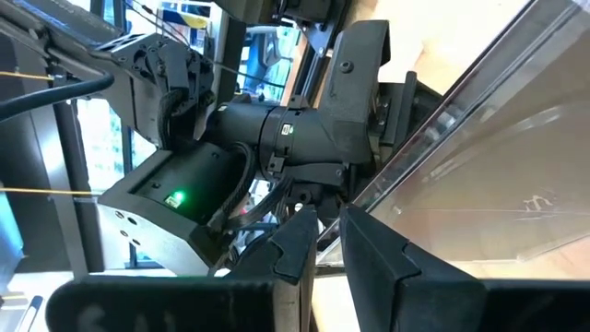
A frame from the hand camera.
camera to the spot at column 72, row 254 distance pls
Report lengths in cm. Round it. 294
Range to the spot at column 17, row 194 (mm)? 2647
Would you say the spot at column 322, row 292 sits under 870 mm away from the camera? yes
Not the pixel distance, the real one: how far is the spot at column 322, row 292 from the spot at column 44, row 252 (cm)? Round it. 356
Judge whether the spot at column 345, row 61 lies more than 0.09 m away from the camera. yes
